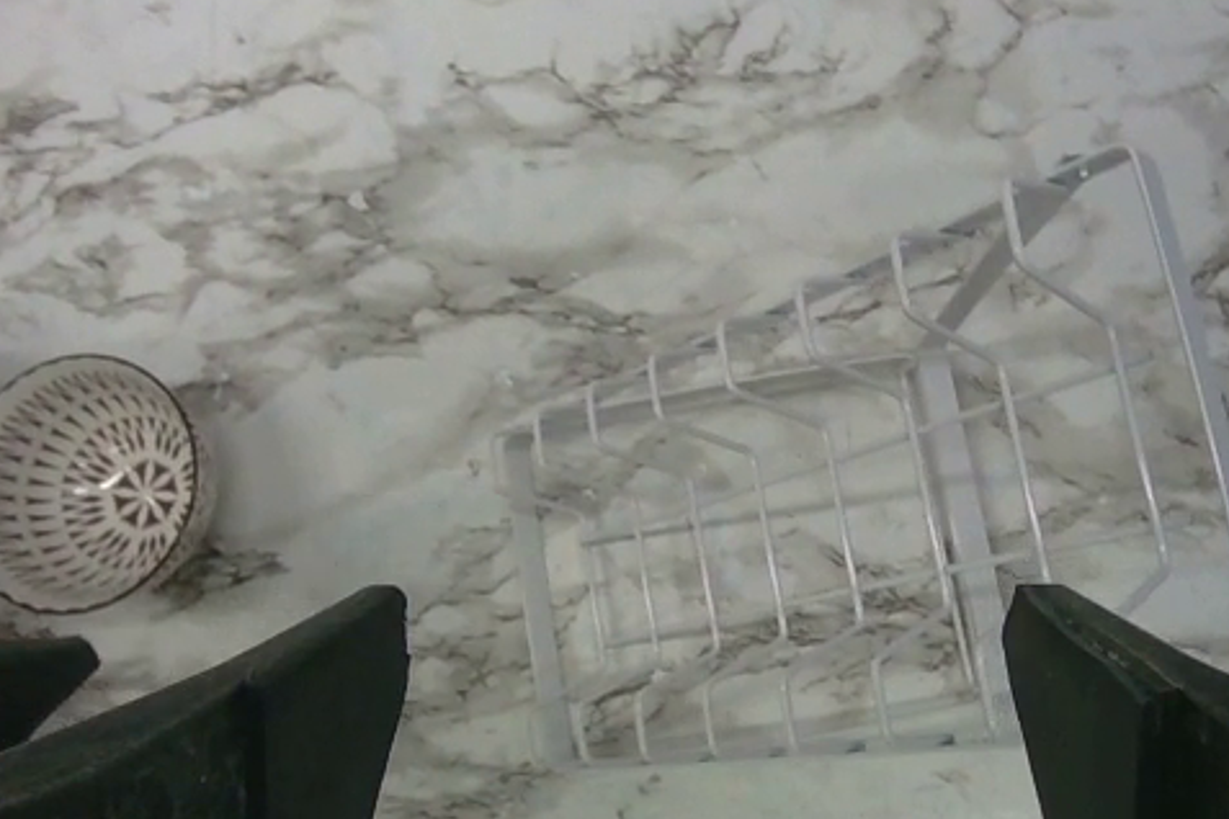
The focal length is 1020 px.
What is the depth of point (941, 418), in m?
0.462
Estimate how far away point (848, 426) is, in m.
0.469
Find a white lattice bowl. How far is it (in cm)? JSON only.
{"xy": [86, 485], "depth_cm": 48.3}
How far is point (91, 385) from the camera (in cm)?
46.1
